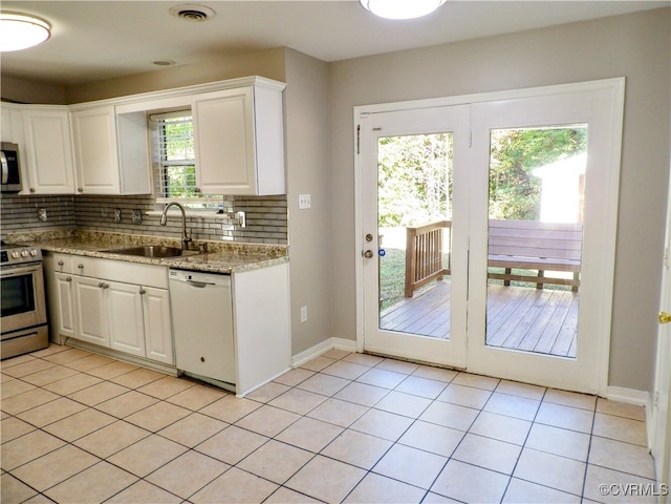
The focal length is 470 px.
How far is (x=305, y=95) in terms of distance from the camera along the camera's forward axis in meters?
3.65

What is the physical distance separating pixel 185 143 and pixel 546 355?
336 cm

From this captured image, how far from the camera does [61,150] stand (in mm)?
4402

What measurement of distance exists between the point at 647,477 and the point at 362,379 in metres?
1.77

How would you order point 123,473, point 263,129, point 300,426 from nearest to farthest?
point 123,473 < point 300,426 < point 263,129

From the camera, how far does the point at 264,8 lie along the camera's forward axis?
269 centimetres

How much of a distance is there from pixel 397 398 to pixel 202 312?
1447 millimetres

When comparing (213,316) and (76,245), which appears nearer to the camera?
(213,316)

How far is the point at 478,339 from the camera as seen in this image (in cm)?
349

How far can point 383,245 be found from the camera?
3838mm

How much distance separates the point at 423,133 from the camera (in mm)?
3537

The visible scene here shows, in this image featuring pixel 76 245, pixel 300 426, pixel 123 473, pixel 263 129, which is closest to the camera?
pixel 123 473

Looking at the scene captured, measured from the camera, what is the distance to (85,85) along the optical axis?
15.3 feet

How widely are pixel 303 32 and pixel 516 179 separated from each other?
1.73 m

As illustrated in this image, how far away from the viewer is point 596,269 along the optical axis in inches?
120

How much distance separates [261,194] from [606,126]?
2.26 m

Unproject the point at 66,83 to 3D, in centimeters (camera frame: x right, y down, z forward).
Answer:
(-265, -166, 467)

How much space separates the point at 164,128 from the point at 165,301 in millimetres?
1735

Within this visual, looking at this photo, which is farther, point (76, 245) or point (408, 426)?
point (76, 245)

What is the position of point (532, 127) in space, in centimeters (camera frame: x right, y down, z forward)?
(131, -83, 315)

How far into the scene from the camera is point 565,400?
306 centimetres

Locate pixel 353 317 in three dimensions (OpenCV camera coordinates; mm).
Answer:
(156, 556, 4023)

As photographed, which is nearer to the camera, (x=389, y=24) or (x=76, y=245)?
(x=389, y=24)
